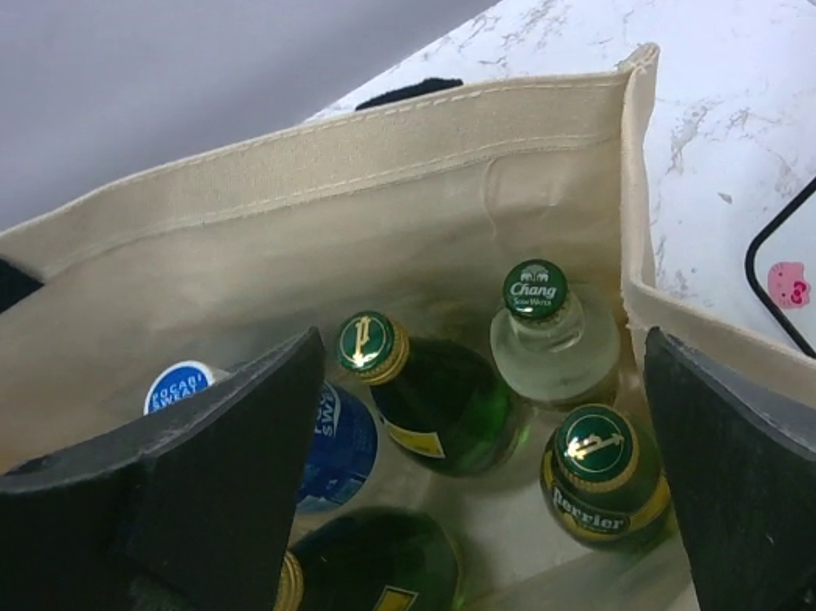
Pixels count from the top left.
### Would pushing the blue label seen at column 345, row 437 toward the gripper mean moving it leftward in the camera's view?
no

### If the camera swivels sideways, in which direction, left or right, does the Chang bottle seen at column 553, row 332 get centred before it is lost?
right

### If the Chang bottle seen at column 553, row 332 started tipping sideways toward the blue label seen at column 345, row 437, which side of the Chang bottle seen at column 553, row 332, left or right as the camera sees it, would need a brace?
left

